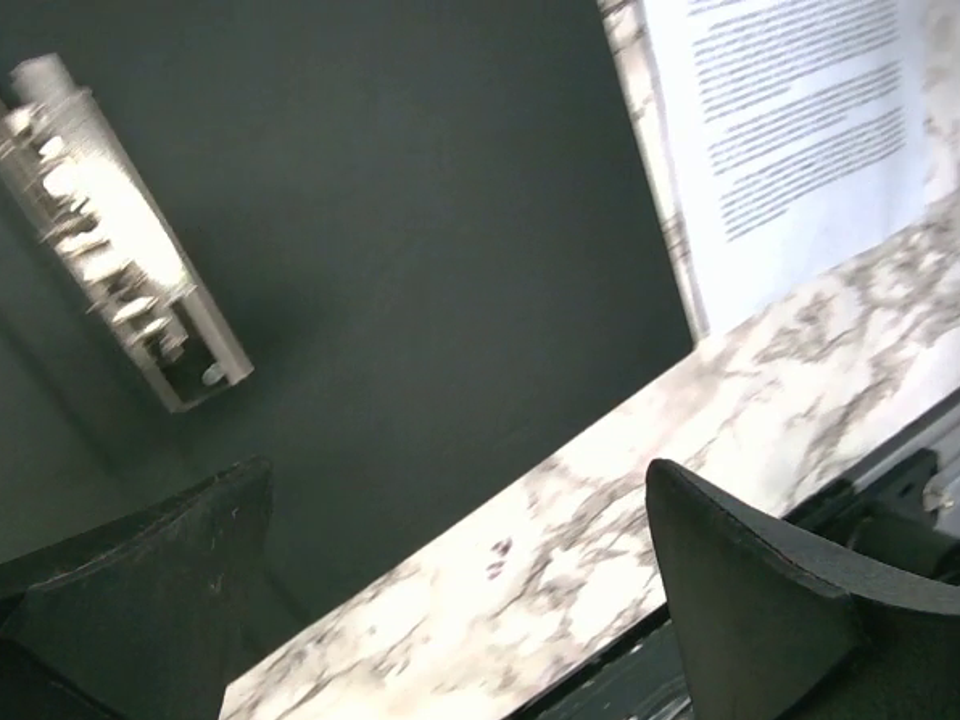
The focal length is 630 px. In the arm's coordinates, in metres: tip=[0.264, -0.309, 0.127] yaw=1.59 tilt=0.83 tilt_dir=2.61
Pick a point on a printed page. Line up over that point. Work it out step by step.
Printed page: pixel (794, 103)
Where the gripper would land: (326, 396)
Error right in the picture ≈ 0.257 m
Error up in the picture ≈ 0.137 m
Picture right, in the arm's axes = (cos(yaw), sin(yaw)) = (cos(1.59), sin(1.59)) = (-0.019, 1.000)
Picture up, in the arm's axes = (-sin(yaw), cos(yaw)) = (-1.000, -0.019)
Move = error right × picture right + error up × picture up = 0.257 × (-0.019, 1.000) + 0.137 × (-1.000, -0.019) = (-0.142, 0.254) m
New position = tip + move = (0.264, -0.309) + (-0.142, 0.254) = (0.122, -0.055) m
Distance to move = √((-0.142)² + 0.254²) = 0.291 m
Lined up to begin with (within 0.02 m)? 0.291 ≥ 0.02, so no
